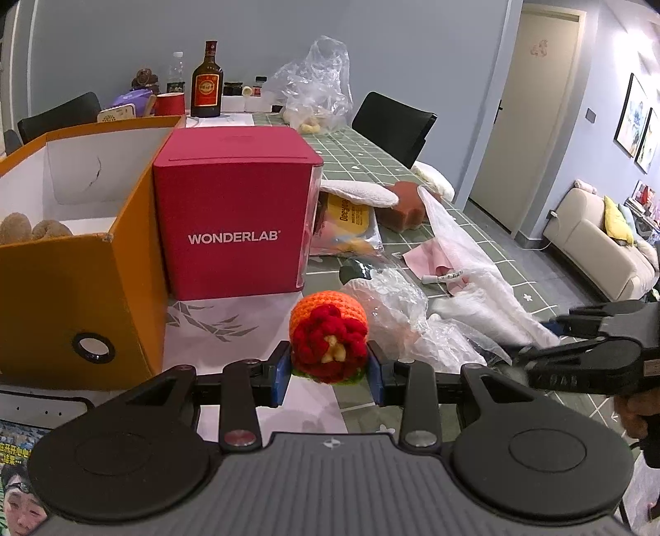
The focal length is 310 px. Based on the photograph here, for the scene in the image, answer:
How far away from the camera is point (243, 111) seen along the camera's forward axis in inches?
35.96

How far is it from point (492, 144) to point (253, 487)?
3.127 m

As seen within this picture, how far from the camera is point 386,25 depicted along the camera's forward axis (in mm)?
901

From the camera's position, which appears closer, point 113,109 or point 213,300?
point 213,300

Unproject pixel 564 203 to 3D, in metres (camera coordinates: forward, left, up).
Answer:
(1.993, -1.960, 0.606)

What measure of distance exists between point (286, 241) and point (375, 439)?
190 millimetres

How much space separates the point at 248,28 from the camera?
2.567 feet

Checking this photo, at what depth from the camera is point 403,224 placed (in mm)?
382

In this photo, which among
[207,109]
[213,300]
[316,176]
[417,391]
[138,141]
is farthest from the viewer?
[207,109]

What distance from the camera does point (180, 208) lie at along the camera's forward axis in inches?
7.40

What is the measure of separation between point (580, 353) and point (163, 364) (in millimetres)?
288

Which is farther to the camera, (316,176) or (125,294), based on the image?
(316,176)

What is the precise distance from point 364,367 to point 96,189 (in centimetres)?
41.4

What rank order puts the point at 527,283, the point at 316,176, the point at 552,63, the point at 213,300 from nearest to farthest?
the point at 316,176 → the point at 213,300 → the point at 527,283 → the point at 552,63

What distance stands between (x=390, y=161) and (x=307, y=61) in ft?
1.708

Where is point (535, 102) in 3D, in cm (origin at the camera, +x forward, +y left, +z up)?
(187.1, -173.0, 146.7)

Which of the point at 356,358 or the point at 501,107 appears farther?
the point at 501,107

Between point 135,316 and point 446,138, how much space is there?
60.48 inches

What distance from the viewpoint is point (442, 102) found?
1197 millimetres

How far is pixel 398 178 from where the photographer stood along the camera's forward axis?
0.566 meters

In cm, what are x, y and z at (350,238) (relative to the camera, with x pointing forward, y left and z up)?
(31.0, -1.9, 3.7)

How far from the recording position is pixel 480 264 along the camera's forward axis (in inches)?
12.31

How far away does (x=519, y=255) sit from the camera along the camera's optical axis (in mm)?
2127
